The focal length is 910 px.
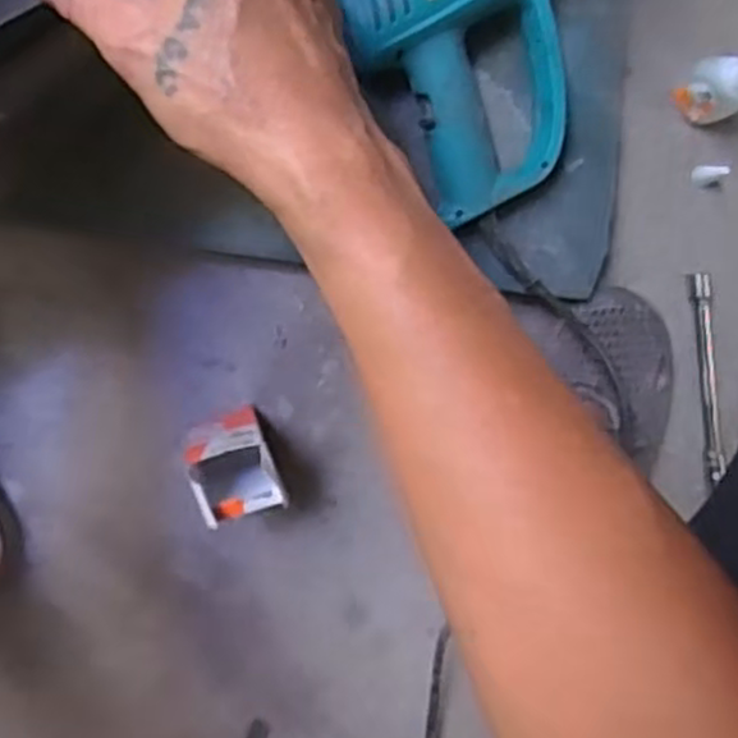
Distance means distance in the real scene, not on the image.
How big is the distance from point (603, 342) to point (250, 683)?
13.43 inches

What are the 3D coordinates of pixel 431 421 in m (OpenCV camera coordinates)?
(0.019, 0.016, 0.282)

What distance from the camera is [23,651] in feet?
2.06

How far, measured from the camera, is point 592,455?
0.27 metres

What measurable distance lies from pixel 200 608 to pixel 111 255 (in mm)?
250

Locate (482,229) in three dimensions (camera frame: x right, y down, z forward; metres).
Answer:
(0.074, -0.092, 0.595)

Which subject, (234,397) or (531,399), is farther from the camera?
(234,397)

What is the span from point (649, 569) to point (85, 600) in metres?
0.47

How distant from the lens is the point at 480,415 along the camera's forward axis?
0.28 m

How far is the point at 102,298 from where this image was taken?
60.4 centimetres

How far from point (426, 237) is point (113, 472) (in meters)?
0.40

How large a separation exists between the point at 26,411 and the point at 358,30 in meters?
0.33

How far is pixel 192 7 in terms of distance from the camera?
11.05 inches

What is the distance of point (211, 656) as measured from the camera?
0.65 metres

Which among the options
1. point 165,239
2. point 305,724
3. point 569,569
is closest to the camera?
point 569,569

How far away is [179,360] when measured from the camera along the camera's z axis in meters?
0.62

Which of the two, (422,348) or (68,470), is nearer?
(422,348)

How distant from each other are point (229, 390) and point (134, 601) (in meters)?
0.15

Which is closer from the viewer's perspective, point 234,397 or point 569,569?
point 569,569

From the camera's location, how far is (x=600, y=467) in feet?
0.90

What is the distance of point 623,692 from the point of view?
26.0 cm

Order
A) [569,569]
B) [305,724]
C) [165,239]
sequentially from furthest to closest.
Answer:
[305,724], [165,239], [569,569]

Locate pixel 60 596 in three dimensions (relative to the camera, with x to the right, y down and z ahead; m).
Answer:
(-0.210, 0.154, 0.628)
